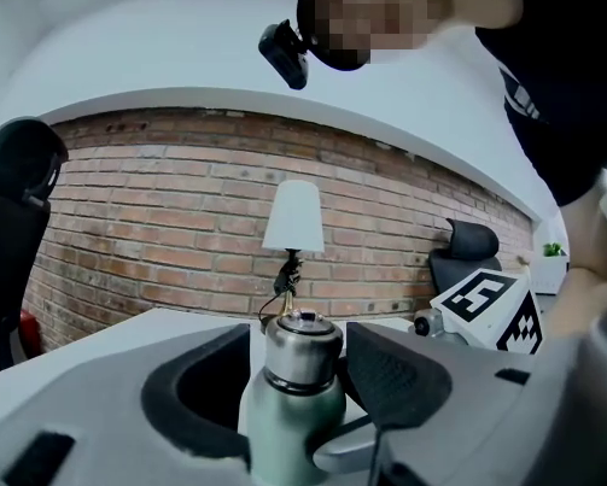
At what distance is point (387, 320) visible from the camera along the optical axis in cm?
61.3

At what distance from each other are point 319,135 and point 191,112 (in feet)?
1.70

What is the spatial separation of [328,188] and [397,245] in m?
0.35

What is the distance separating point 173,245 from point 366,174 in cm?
74.0

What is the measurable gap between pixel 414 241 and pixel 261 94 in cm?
79.5

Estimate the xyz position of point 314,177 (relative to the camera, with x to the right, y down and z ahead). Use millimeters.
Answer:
(39, -233, 625)

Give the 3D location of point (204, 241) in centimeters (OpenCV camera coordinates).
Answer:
(-30.8, -0.2, 52.6)

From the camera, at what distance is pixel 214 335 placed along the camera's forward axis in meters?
0.07

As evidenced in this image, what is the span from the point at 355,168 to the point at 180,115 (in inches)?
28.69

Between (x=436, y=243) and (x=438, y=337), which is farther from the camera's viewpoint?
(x=436, y=243)

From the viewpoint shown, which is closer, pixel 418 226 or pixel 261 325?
pixel 261 325

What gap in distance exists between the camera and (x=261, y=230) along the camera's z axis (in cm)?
56.7

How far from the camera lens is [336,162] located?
2.132ft

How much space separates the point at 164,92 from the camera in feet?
1.36

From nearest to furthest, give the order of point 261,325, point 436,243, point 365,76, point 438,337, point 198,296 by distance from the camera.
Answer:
point 438,337 < point 261,325 < point 198,296 < point 365,76 < point 436,243

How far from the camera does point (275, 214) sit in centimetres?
43.8

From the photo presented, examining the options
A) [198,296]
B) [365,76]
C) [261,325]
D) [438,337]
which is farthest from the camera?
[365,76]

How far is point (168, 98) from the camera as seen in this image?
0.44 metres

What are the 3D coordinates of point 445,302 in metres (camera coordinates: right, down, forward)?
(0.129, 0.055, 0.137)

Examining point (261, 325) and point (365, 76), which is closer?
point (261, 325)

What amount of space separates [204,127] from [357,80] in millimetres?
617

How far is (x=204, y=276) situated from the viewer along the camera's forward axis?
516 mm

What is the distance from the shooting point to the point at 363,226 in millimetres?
647
